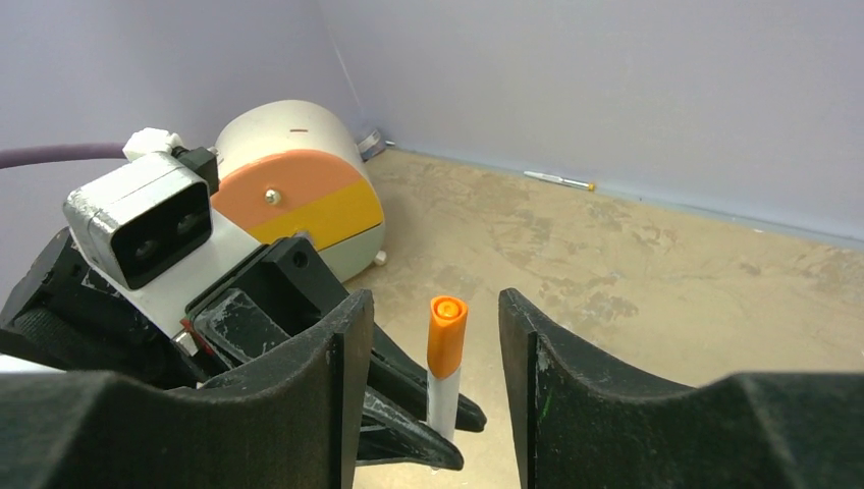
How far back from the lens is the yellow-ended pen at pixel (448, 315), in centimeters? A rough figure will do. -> 14cm
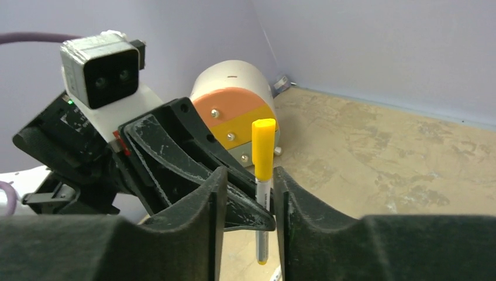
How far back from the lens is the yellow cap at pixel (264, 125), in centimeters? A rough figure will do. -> 14cm
